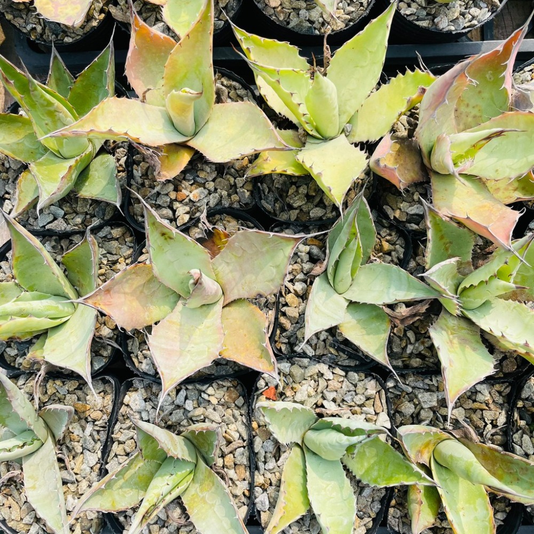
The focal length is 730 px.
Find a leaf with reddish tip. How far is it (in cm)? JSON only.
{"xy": [186, 343], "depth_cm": 51.0}
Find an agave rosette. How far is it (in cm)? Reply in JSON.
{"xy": [329, 104], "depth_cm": 52.7}
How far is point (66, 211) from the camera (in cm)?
59.6
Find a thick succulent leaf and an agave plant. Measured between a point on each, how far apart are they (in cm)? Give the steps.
Thick succulent leaf: at (125, 123), depth ≈ 52.2 cm
Agave plant: at (199, 297), depth ≈ 50.7 cm
Gap across the image ≈ 13.5 cm
Depth gap = 52.2 - 50.7 = 1.5 cm
Straight-line distance = √(gap across the image² + depth gap²) = √(13.5² + 1.5²) = 13.6 cm
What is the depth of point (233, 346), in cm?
52.0
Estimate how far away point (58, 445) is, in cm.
57.2
